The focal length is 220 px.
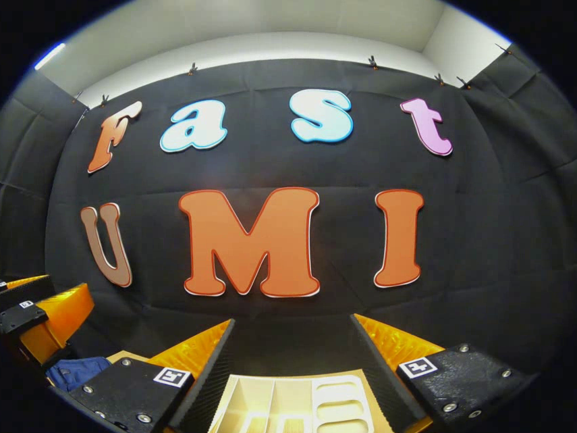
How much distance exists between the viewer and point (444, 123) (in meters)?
0.64

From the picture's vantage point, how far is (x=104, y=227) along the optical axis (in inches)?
19.66

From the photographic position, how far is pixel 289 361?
0.55m

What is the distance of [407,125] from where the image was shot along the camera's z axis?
2.034ft

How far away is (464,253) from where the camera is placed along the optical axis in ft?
1.82

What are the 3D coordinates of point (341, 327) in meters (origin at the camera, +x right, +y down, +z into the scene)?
(0.154, 0.359, 0.535)

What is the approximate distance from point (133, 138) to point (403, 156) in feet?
2.98

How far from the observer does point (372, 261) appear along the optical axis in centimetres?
53.4

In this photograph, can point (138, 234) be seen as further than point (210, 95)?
No

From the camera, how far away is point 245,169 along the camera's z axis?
0.56m

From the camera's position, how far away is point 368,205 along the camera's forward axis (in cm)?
54.7

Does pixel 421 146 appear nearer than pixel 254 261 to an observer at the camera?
No

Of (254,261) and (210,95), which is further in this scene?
(210,95)

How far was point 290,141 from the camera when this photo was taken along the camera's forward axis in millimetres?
582

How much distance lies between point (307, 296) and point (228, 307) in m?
0.22

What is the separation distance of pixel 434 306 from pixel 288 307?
486mm

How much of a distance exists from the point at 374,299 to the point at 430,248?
0.24 metres

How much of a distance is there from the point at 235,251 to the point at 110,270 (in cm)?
46.2

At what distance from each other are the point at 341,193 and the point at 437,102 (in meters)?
0.75

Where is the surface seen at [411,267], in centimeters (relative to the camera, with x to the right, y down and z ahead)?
(35.4, 15.9, 53.7)

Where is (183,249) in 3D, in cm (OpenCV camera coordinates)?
(-27.9, 9.7, 52.2)
